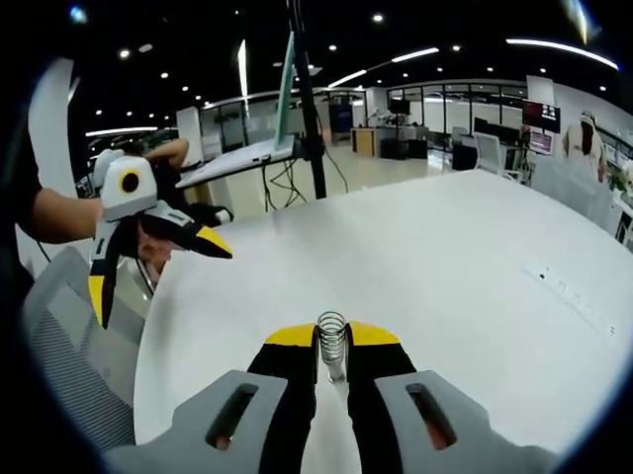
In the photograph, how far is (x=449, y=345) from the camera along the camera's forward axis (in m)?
0.163

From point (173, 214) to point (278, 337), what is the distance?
212 millimetres

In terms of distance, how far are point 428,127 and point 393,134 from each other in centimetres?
139.3

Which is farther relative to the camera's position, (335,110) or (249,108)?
(335,110)

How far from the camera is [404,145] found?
4.587 metres

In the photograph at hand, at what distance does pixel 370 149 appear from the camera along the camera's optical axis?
486.0 cm

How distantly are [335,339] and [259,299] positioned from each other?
17.2 cm

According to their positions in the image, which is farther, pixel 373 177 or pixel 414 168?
pixel 414 168

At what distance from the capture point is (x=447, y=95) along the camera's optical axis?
162.49 inches

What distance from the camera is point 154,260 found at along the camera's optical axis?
223 millimetres

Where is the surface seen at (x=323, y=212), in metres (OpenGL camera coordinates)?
(-0.002, 0.044, -0.470)

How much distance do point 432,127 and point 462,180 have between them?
223.67 inches

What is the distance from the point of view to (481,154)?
1.763m

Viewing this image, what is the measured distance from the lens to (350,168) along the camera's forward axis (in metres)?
4.186

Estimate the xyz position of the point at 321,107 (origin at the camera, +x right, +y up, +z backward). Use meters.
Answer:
(-0.080, 3.491, -5.117)

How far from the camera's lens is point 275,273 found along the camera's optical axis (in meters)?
0.300

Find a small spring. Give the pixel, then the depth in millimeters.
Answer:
(332, 341), 111 millimeters
